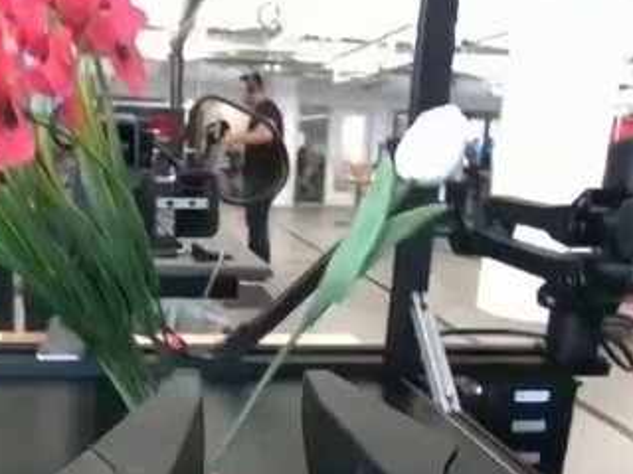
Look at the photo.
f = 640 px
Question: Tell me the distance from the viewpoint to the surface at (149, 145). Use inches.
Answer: Approx. 23.7 inches.

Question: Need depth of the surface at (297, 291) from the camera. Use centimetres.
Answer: Approx. 77.5 centimetres.

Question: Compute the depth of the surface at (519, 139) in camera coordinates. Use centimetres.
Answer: Approx. 443.0 centimetres.

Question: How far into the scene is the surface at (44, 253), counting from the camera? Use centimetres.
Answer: Approx. 25.1 centimetres.

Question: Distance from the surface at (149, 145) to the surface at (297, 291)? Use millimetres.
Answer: Approx. 268 millimetres.

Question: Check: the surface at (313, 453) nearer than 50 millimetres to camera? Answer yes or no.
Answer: No.

